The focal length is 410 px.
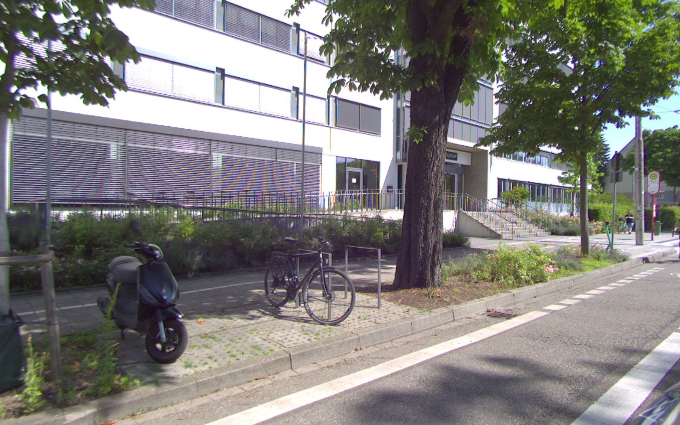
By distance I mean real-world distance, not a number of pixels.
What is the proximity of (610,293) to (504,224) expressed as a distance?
15166 mm

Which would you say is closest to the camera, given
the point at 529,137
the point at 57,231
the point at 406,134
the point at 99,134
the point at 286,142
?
the point at 406,134

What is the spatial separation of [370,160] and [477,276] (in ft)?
62.1

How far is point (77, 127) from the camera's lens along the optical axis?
13.8 metres

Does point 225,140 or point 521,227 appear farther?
point 521,227

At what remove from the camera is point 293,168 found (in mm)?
20137

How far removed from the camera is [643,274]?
1082 centimetres

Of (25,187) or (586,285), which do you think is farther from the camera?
(25,187)

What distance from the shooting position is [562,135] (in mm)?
12284

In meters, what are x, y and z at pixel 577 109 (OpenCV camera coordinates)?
(7.83, -3.28, 14.02)

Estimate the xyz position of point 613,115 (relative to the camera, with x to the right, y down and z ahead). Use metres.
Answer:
(7.50, -2.57, 11.70)

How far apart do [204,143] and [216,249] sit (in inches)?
352

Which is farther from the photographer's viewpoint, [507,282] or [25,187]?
[25,187]

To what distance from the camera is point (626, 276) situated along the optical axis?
10.6m

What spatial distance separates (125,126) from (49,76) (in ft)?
41.3

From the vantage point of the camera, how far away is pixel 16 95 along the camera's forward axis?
337cm

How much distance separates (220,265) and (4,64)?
6.10 metres

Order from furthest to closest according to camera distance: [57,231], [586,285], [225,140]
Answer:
[225,140], [586,285], [57,231]

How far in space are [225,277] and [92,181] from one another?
29.9ft

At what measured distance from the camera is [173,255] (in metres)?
8.28

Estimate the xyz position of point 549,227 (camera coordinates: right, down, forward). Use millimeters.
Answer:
(12547, 857, 25393)

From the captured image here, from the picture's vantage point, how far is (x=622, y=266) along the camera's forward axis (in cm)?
1219

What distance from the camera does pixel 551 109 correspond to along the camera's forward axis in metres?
12.6
